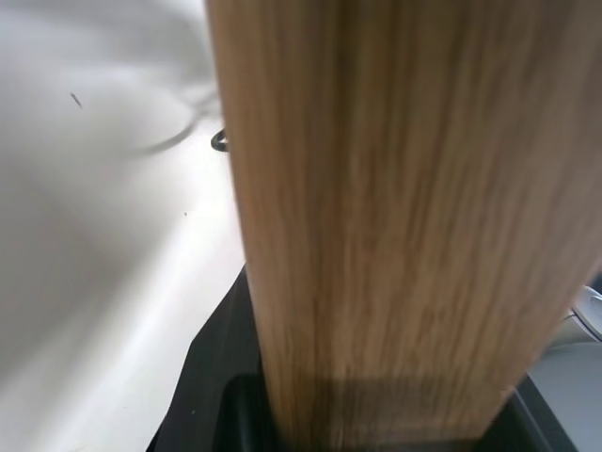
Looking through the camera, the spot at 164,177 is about 0.233 meters away.
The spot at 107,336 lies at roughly 0.169 meters from the camera.
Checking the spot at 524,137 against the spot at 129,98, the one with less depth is the spot at 524,137.
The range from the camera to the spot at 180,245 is 0.235 meters.
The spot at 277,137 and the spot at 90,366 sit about 0.161 meters from each other.
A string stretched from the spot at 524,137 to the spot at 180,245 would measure 0.221 meters.
